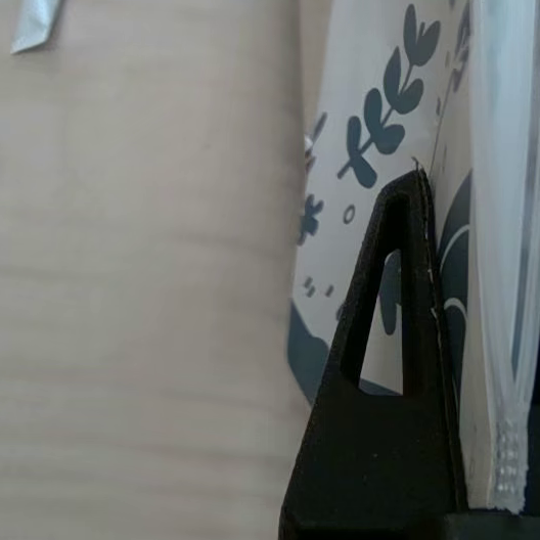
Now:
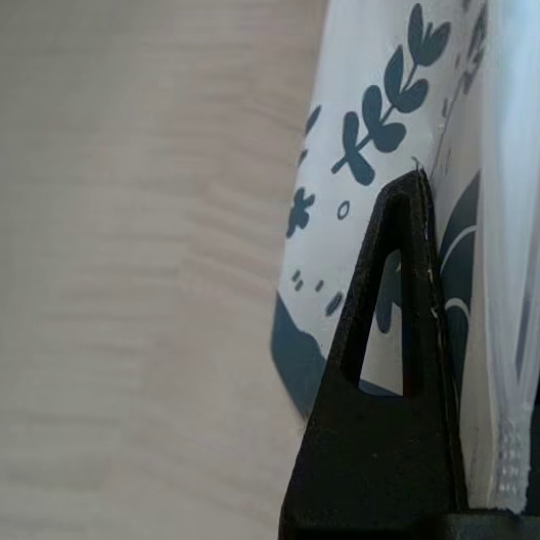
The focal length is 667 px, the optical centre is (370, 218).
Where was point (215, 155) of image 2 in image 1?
out of view
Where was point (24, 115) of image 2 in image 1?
out of view
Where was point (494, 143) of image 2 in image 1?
moved
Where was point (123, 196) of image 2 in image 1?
out of view
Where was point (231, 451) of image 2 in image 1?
out of view
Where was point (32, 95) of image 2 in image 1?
out of view
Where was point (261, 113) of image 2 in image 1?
out of view
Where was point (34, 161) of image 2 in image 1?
out of view
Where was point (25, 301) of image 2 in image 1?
out of view
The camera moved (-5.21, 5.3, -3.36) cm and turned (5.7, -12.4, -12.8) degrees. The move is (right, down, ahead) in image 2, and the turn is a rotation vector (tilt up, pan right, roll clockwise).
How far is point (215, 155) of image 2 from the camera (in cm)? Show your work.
Same point in image 1: out of view, so can't triangulate
Depth ≈ 27.3 cm
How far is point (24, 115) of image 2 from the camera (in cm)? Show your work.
Same point in image 1: out of view, so can't triangulate
Depth ≈ 28.9 cm
